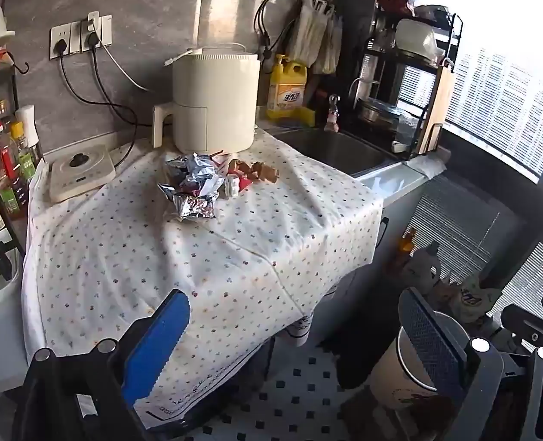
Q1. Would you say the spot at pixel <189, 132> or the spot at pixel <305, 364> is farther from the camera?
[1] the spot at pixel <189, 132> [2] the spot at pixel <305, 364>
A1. [2]

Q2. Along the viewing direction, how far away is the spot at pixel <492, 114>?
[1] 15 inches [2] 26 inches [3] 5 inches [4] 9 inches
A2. [2]

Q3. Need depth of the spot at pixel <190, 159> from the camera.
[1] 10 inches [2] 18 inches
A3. [2]

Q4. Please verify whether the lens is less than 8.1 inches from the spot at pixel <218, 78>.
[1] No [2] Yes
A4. [1]

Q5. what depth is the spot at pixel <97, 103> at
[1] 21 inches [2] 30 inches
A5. [1]

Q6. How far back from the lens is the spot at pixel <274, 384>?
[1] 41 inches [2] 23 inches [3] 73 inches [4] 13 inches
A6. [1]

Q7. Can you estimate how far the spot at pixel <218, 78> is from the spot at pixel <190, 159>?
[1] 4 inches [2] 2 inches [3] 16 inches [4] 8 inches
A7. [4]

